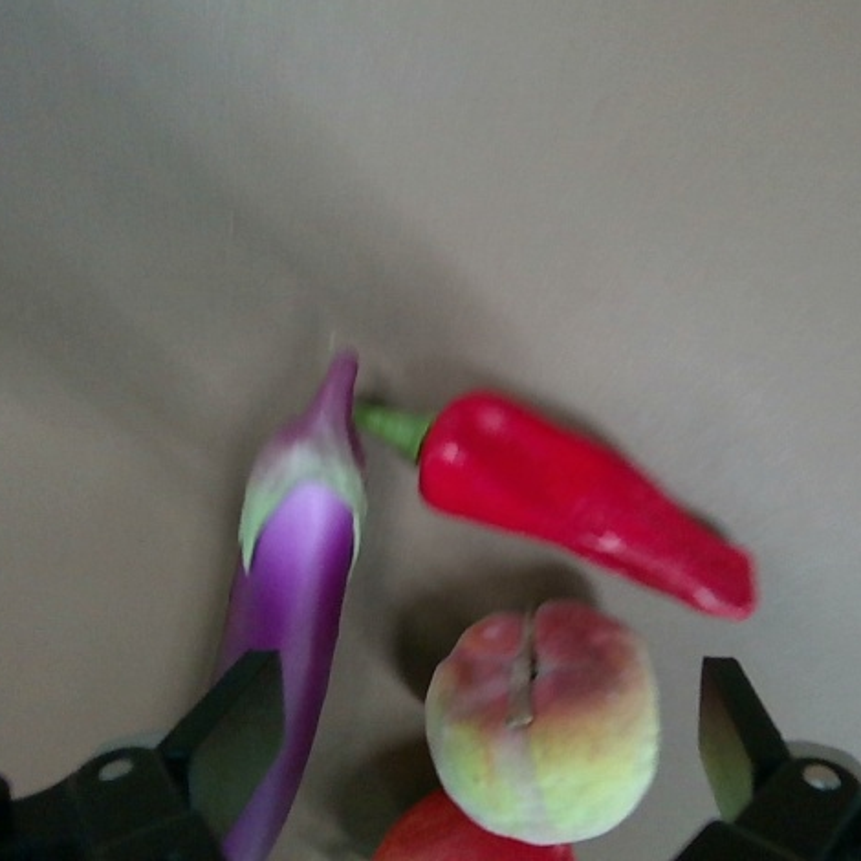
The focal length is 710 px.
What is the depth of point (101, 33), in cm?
20.6
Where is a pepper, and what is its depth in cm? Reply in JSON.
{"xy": [501, 466], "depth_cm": 22.5}
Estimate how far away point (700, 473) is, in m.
0.266
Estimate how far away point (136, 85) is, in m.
0.211
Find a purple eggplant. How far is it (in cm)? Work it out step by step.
Pixel: (305, 490)
Endpoints: (232, 596), (340, 614)
Size in the image = √((340 − 232)² + (614 − 596)²) = 109 px
Actual size ≈ 3.5 cm
Depth = focal length × actual size ÷ size in the image = 710 × 3.5 ÷ 109 = 22.8 cm
